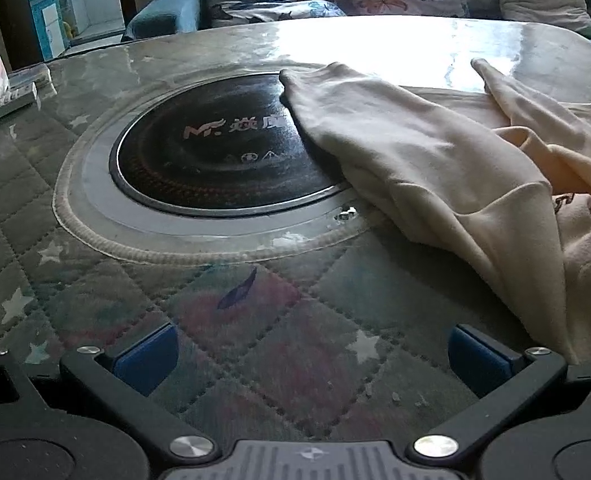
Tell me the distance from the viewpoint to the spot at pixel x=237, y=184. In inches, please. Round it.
~11 inches
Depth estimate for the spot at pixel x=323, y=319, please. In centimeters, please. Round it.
~19 centimeters
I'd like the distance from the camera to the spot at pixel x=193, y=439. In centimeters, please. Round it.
~7 centimeters
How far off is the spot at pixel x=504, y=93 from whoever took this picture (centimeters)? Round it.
~31 centimeters
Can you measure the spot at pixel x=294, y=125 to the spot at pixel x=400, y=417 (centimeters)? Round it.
~25 centimeters
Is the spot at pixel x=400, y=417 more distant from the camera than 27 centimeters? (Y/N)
N
